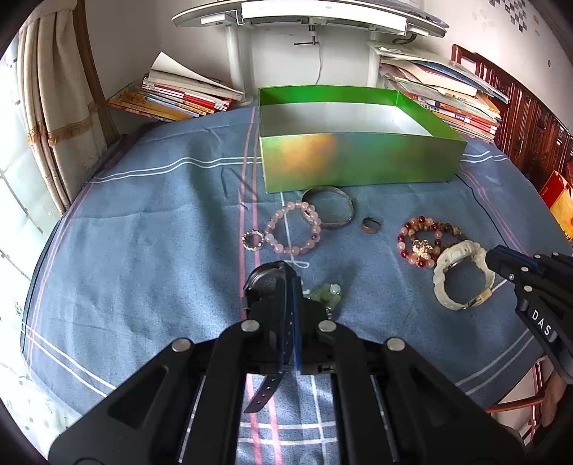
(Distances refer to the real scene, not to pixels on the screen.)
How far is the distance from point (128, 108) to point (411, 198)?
0.581 metres

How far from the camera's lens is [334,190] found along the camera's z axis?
0.251 metres

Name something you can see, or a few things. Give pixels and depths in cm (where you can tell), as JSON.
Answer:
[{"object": "blue checked cloth", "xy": [160, 231], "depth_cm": 22.3}, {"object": "small crystal ring", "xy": [253, 239]}, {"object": "black watch", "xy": [267, 281]}, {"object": "pink bead bracelet", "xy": [293, 228]}, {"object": "open green box", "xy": [358, 159], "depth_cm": 22.5}, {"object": "silver bangle", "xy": [329, 207]}]

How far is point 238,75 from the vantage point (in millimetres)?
422

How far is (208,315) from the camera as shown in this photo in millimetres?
164

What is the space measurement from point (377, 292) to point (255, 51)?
603 millimetres

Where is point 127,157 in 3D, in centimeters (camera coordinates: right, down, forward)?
(-33.0, -15.4, 35.3)

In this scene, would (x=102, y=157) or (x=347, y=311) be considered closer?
(x=347, y=311)

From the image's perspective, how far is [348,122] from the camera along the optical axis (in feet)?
1.218

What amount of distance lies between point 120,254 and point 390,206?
1.046 ft

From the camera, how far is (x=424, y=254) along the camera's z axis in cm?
17.6

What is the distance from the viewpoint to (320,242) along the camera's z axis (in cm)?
20.8

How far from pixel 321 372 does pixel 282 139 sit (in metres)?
0.191

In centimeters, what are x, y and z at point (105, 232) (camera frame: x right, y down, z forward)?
(-24.6, 0.2, 22.7)

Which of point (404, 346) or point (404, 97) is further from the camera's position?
point (404, 97)

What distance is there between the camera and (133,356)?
13.5cm

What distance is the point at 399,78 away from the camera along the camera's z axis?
335 mm

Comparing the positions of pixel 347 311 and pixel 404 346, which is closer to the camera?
pixel 404 346
